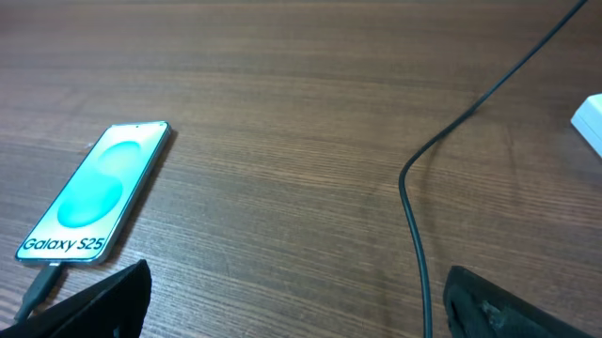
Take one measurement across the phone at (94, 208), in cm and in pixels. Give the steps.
Physical size ≈ 14.3 cm
Edges: (56, 261), (159, 121)
Size in the image = √((159 - 56)² + (261 - 121)²) = 174 px
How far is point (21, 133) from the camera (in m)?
0.321
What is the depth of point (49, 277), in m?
0.196
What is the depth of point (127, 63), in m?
0.409
